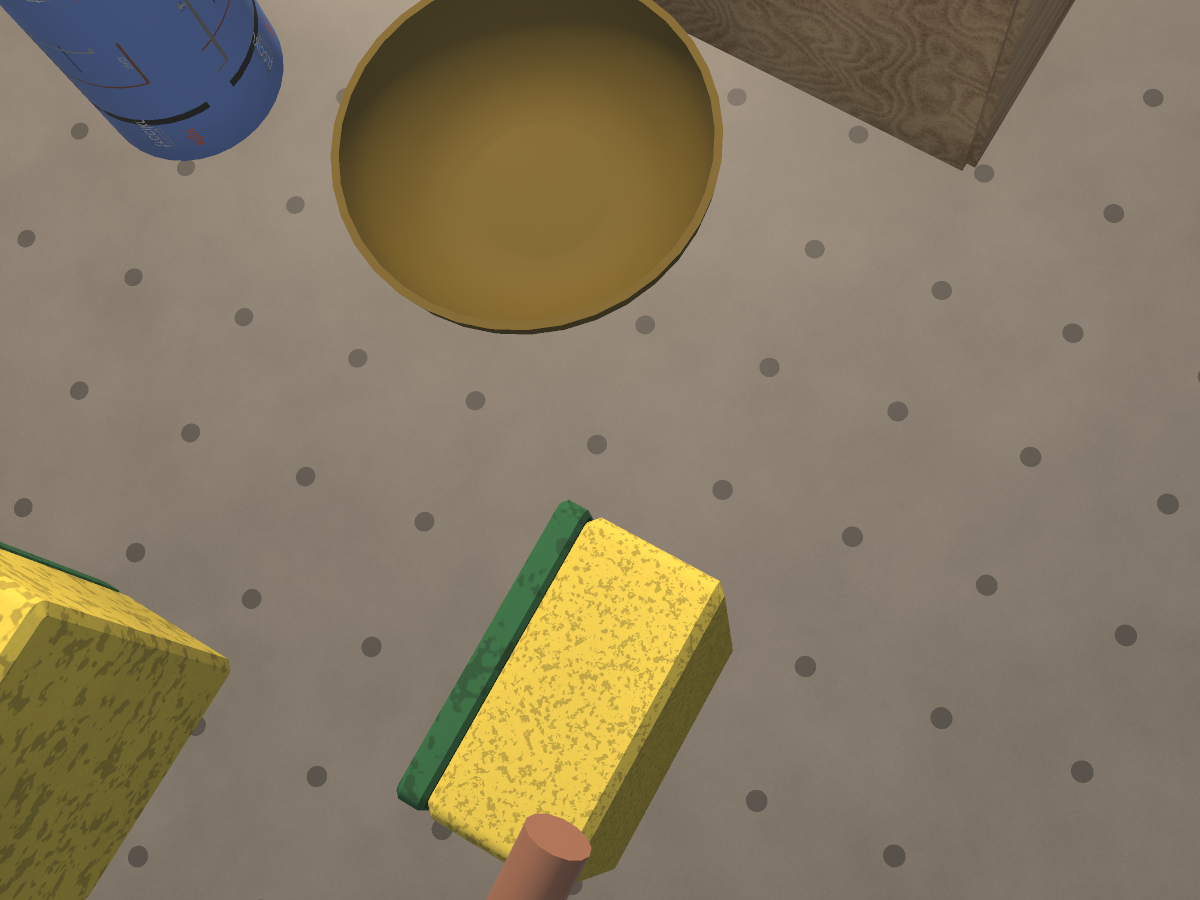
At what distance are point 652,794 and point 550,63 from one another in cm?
32.5

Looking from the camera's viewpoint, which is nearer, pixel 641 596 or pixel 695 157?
pixel 641 596

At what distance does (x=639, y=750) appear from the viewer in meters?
0.261

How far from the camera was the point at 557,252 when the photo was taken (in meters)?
0.560

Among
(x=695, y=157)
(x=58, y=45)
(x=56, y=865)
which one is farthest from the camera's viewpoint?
(x=695, y=157)

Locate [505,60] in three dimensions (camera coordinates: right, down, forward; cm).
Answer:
(-3.6, -15.0, 57.0)

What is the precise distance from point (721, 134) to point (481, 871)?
27.0 cm

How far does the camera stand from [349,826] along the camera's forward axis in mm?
520

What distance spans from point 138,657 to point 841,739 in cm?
28.0

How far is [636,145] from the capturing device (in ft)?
1.853

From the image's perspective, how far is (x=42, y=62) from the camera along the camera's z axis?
60.8cm

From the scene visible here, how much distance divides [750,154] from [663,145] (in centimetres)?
3.5

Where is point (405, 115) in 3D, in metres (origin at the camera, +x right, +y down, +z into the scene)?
(-0.074, -0.127, 0.563)

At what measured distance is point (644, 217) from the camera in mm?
556

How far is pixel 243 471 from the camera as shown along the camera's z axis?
556mm

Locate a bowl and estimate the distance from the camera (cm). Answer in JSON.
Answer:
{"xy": [527, 157], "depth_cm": 57.0}

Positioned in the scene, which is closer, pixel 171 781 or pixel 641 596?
pixel 641 596

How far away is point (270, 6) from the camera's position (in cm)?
60.3
